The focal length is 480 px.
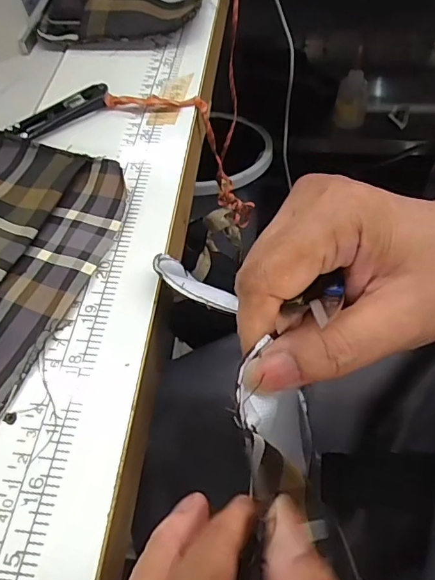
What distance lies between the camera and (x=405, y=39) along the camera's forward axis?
1.08 meters

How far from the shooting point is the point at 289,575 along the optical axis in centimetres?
14.2

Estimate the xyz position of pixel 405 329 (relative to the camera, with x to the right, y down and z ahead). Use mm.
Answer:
(66, 14, 169)

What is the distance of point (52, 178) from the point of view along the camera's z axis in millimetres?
273

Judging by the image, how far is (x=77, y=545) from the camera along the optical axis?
7.13 inches

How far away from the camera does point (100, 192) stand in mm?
260

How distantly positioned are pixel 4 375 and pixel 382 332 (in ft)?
0.52

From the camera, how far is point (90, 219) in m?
0.25

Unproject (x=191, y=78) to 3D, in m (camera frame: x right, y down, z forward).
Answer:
(-0.018, -0.145, 0.316)

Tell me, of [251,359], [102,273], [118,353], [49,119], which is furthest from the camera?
[49,119]

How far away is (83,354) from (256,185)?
66.8 cm

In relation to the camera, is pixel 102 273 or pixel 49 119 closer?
pixel 102 273

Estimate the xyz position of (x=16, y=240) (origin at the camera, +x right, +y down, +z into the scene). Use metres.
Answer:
(-0.103, -0.026, 0.247)

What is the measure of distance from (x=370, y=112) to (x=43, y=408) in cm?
100.3

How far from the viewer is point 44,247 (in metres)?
0.25

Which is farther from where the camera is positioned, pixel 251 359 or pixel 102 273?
pixel 102 273

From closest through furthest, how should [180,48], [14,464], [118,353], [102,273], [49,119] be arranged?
[14,464]
[118,353]
[102,273]
[49,119]
[180,48]

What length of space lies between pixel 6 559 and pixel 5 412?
0.175 feet

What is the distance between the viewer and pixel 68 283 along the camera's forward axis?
23.4cm

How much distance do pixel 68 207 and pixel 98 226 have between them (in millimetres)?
26

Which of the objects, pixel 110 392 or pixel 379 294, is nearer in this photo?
pixel 379 294

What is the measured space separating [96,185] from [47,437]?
133 mm

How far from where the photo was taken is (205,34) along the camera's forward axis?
34.4cm
